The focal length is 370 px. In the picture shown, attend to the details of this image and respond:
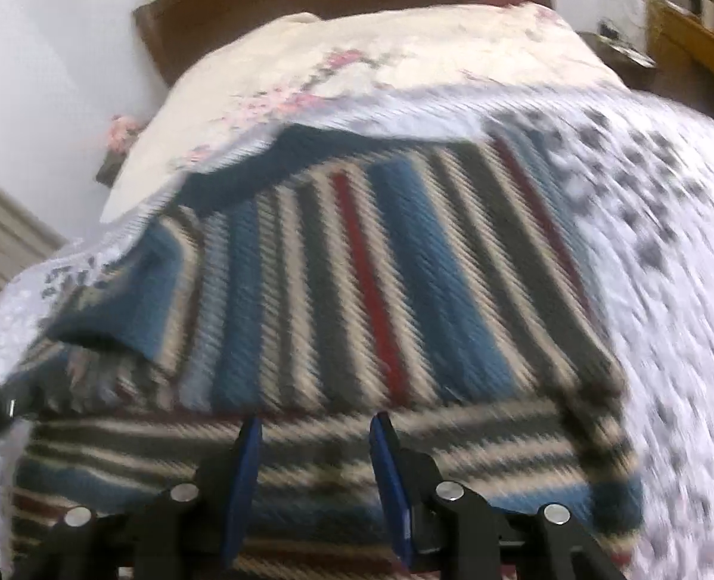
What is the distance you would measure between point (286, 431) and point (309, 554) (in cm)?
6.1

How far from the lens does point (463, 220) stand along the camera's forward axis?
0.201 metres

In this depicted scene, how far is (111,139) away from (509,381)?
1.985 m

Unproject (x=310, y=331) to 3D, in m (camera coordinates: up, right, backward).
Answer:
(-0.021, -0.024, -0.187)

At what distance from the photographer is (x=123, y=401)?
20.0 centimetres

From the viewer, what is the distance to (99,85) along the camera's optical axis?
1.379 metres

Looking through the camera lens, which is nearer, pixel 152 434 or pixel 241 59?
pixel 152 434

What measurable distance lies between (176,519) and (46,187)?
5.954ft

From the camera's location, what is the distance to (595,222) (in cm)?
21.9

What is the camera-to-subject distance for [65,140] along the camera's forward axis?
1269 millimetres

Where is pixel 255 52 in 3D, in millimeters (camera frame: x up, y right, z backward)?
(868, -329, -1077)

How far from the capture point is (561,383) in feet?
0.469

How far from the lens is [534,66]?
2.642 ft

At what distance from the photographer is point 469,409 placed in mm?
161

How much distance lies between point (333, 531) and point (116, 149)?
6.449 ft

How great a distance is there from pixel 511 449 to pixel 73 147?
205.6 centimetres

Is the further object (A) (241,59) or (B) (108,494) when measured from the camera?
(A) (241,59)

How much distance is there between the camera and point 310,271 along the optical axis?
8.21 inches

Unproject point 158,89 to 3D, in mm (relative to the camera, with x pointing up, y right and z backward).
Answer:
(1073, -975, -1477)

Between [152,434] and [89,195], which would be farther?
[89,195]

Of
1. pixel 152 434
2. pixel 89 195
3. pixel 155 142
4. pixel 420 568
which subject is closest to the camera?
pixel 420 568

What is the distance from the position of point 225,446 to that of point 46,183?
175.1cm

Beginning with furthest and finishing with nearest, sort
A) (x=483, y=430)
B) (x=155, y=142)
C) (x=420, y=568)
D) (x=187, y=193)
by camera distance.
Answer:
1. (x=155, y=142)
2. (x=187, y=193)
3. (x=483, y=430)
4. (x=420, y=568)
